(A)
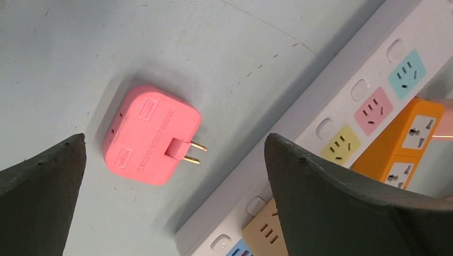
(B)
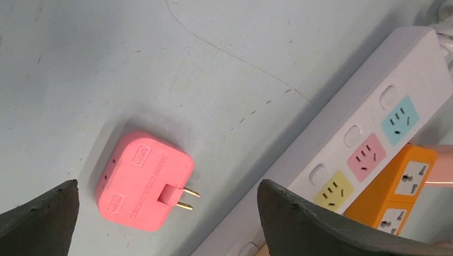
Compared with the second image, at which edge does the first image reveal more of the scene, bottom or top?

Bottom.

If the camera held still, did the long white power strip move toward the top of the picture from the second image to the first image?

Yes.

